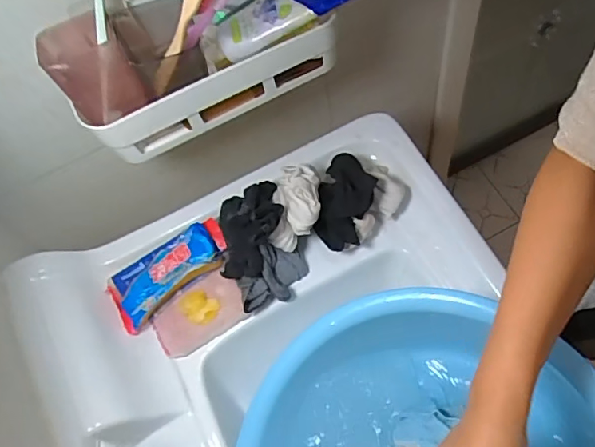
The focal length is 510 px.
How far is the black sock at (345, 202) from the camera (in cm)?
59.4
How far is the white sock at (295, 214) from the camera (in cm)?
58.3
